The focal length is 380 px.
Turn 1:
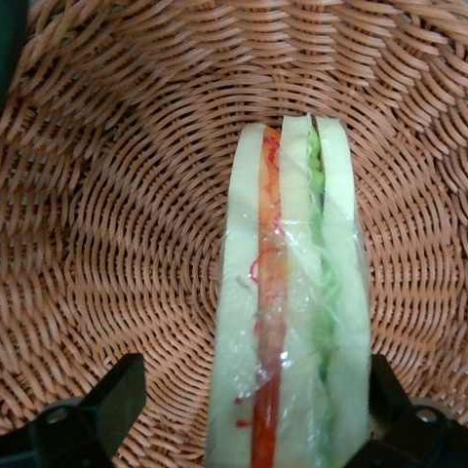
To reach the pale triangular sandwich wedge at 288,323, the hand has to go right.
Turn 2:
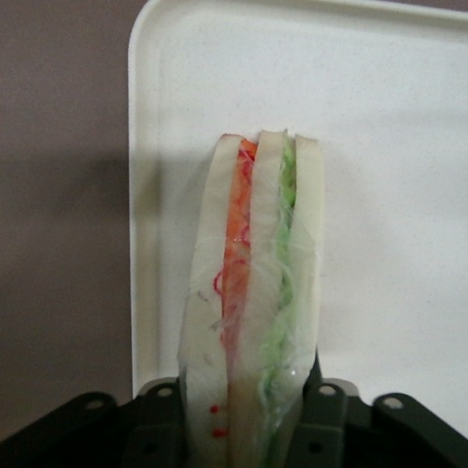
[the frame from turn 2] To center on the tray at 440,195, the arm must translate right.
